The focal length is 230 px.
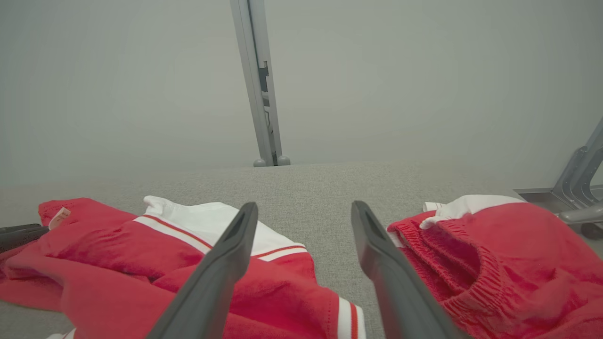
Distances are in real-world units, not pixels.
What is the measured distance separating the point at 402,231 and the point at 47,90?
35.93 inches

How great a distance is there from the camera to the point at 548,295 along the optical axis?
0.133 m

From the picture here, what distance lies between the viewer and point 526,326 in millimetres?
132

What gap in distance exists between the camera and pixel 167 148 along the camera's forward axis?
27.17 inches

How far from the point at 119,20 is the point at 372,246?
0.738 m

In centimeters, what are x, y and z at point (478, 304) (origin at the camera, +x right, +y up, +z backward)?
(10.5, -6.9, -13.4)

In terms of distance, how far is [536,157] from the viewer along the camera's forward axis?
70.0cm

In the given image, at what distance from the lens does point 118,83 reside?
1.928 ft

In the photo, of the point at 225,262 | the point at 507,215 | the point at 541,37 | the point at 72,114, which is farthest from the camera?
the point at 72,114

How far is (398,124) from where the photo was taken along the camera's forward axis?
2.149 ft

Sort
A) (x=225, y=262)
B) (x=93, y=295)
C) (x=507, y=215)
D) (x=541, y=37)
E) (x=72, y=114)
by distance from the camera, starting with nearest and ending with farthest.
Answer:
(x=225, y=262) → (x=93, y=295) → (x=507, y=215) → (x=541, y=37) → (x=72, y=114)

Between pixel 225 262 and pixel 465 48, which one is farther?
pixel 465 48

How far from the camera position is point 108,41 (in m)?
0.535

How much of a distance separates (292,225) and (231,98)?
1.578 ft

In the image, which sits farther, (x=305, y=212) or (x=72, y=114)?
(x=72, y=114)

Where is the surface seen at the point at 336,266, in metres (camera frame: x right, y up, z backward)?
(0.033, -0.072, -0.213)

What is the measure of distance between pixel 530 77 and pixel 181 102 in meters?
0.921

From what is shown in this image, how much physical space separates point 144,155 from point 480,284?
82.8cm

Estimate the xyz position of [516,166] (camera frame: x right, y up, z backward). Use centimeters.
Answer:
(68.9, 7.1, -71.9)

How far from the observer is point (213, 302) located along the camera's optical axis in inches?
2.47

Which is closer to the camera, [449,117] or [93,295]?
[93,295]

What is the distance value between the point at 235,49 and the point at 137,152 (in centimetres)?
43.2

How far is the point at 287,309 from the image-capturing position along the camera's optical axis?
138mm
